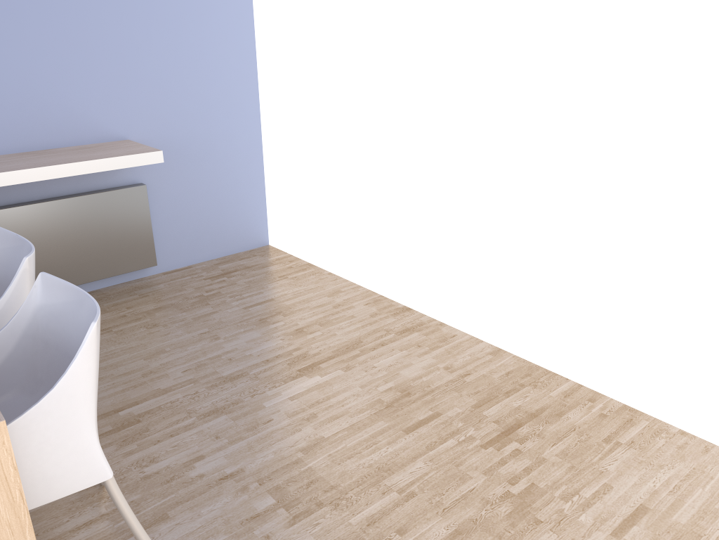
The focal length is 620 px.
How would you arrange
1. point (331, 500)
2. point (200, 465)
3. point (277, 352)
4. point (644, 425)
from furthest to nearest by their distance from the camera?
point (277, 352) > point (644, 425) > point (200, 465) > point (331, 500)

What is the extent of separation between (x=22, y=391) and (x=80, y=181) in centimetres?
192

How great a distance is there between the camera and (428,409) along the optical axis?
2493 mm

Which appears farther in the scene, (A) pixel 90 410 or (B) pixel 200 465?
(B) pixel 200 465

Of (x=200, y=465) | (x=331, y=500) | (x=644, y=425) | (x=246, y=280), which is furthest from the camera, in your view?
(x=246, y=280)

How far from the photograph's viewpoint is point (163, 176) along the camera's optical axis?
148 inches

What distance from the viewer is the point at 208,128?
3.86m

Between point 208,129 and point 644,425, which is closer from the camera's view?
point 644,425

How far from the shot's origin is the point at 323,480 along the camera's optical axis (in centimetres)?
211

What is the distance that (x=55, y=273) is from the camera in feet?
11.2

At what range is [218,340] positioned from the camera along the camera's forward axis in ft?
10.0

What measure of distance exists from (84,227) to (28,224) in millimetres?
284

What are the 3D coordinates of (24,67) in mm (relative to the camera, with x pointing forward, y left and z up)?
(3122, 1681, 1012)

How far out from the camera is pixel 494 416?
8.02 ft

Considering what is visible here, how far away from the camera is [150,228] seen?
370 cm

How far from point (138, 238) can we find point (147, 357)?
101 centimetres

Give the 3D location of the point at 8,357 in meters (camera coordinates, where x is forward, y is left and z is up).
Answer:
(1.78, 1.00, -0.25)

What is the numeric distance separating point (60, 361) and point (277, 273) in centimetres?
214

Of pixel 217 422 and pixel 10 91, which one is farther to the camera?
pixel 10 91

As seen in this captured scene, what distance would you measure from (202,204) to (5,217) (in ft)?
3.73

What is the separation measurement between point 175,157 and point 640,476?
117 inches

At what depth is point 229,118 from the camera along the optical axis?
3.93 meters

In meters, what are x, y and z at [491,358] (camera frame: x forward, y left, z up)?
(2.87, -0.61, -0.41)
